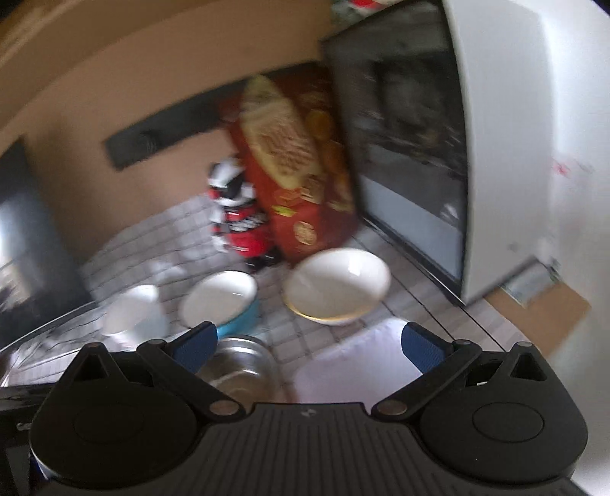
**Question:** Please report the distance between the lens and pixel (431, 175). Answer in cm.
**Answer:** Pixel (431, 175) lies at roughly 32.8 cm from the camera.

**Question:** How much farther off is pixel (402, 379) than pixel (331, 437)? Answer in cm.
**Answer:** With pixel (331, 437) set to zero depth, pixel (402, 379) sits at 26.4 cm.

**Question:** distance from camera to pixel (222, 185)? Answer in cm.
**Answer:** Pixel (222, 185) has a depth from the camera of 45.8 cm.

